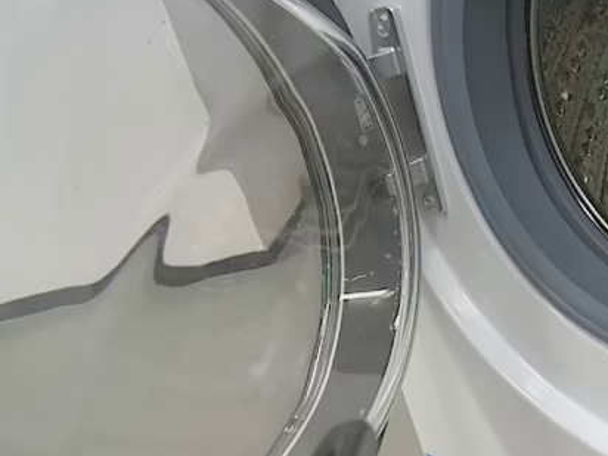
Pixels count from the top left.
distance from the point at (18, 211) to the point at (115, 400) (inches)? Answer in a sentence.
My estimate is 3.8 in.

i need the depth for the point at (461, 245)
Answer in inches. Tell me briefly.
Close to 22.2 in.

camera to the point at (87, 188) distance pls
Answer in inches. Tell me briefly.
14.9 in or so.

